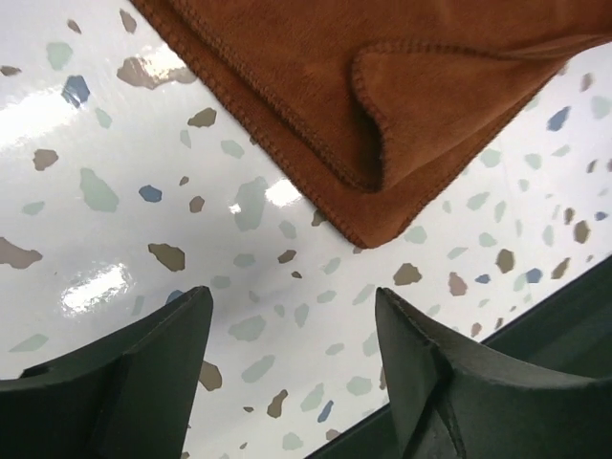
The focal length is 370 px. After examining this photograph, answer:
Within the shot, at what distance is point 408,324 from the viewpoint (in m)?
0.101

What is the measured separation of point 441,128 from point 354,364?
0.485ft

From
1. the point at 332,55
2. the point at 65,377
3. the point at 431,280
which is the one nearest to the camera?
the point at 65,377

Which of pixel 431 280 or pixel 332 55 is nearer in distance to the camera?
pixel 332 55

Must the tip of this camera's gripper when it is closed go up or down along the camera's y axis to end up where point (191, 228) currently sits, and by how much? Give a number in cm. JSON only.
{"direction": "up", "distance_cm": 2.7}

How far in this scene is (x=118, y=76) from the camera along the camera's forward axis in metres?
0.154

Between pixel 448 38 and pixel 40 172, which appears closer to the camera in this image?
pixel 40 172

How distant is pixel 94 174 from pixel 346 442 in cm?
21.8

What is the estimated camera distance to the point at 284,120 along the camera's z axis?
0.177 metres

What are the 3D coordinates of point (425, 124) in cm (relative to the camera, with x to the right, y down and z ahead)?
(5.7, -5.4, 18.8)

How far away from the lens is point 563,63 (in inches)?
8.37

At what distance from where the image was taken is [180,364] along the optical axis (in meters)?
0.110

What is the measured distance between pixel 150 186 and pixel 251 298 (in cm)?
7.5

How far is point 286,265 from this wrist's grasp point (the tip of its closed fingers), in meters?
0.053

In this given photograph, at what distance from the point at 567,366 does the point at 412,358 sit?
0.284 metres

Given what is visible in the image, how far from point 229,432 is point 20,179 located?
0.550 ft

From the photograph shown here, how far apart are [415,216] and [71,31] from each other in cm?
18.4

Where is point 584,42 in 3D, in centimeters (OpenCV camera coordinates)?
(15.7, -11.0, 21.3)

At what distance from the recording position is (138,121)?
161mm

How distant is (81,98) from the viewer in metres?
0.152

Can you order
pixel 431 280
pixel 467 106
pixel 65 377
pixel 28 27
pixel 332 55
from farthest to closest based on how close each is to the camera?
1. pixel 431 280
2. pixel 467 106
3. pixel 332 55
4. pixel 28 27
5. pixel 65 377

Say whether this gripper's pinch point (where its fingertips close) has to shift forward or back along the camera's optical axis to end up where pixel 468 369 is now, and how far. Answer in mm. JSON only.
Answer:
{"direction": "back", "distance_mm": 78}

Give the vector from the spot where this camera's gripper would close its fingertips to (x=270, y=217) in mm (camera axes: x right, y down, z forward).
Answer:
(-13, -32, 42)

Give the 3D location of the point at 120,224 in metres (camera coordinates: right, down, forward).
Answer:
(-0.087, -0.004, 0.168)

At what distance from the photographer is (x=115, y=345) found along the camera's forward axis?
87mm

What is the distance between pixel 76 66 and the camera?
0.148 m

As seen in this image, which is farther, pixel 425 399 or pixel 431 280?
pixel 431 280
